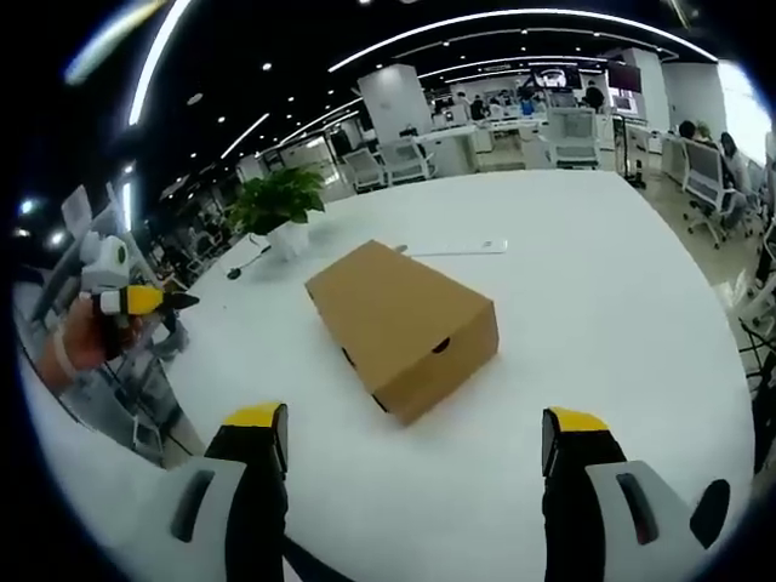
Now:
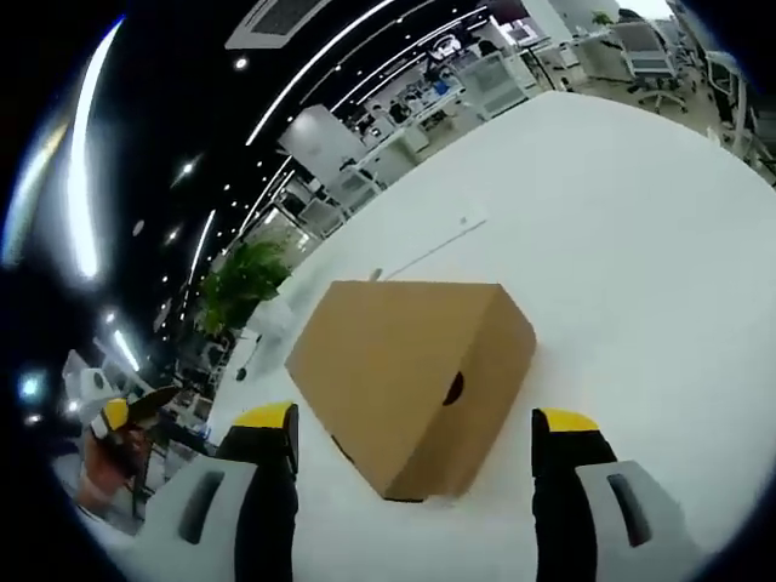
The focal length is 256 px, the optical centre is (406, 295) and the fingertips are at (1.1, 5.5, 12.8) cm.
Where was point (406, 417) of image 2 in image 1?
[405, 350]
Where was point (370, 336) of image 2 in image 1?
[393, 293]
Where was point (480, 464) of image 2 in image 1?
[430, 408]
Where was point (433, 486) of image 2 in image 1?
[399, 404]
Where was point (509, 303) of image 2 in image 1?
[492, 317]
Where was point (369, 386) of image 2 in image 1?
[383, 323]
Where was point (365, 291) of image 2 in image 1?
[395, 259]
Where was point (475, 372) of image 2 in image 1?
[454, 345]
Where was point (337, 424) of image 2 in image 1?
[348, 338]
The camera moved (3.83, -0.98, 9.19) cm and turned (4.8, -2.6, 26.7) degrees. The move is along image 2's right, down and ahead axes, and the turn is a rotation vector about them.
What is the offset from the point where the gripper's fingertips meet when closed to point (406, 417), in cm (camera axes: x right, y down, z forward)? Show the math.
In image 1: (405, 350)
Lens distortion: too large to triangulate
Depth by eye ~ 14.6 cm
Right of the camera ~ 0.0 cm
Down from the camera ~ 7.6 cm
Offset = (right, down, depth) - fingertips = (0.0, 7.6, 14.6) - (1.1, 5.5, 12.8) = (-1.1, 2.1, 1.8) cm
Would the fingertips close on that exact spot? no
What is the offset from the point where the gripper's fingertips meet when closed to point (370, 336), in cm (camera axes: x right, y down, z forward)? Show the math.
In image 1: (393, 293)
Lens distortion: small
Without the rotation = (393, 293) rotated by (-4.8, 2.6, -26.7) degrees = (410, 317)
Disparity in x = 410 - 370 = 40 px
Pixels from centre = 410 - 406 = 4 px
Depth = (focal length * move right - pixels from centre * move ahead) / disparity = (256 * 3.83 - 4 * 9.19) / 40 = (980.48 - 36.76) / 40 = 943.72 / 40 = 23.6 cm
Right of the camera = (x - centre x) * depth / focal length = (370 - 406) * 23.6 / 256 = -3.3 cm
Down from the camera = (y - centre y) * depth / focal length = (336 - 295) * 23.6 / 256 = 3.8 cm
Offset = (right, down, depth) - fingertips = (-3.3, 3.8, 23.6) - (1.1, 5.5, 12.8) = (-4.4, -1.7, 10.8) cm
Would the fingertips close on that exact spot? no
